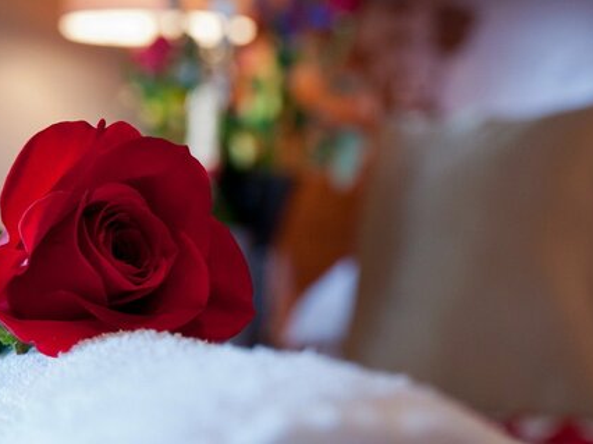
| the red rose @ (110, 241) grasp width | 8.2 cm. |
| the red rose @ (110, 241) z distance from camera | 46.5 cm. |
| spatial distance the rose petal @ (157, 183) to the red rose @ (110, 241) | 2.7 cm. |
